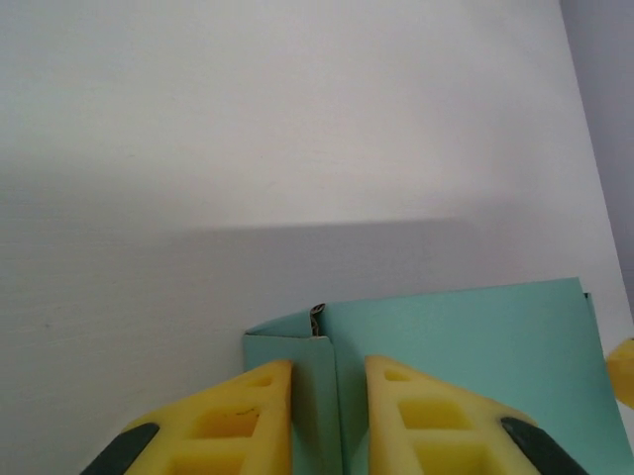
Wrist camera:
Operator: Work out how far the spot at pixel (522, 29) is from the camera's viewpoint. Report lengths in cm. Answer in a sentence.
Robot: Looking through the camera, the spot at pixel (522, 29) is about 39.1 cm away.
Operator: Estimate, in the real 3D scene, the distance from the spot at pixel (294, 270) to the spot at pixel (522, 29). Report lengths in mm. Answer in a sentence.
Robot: The distance from the spot at pixel (294, 270) to the spot at pixel (522, 29) is 403 mm.
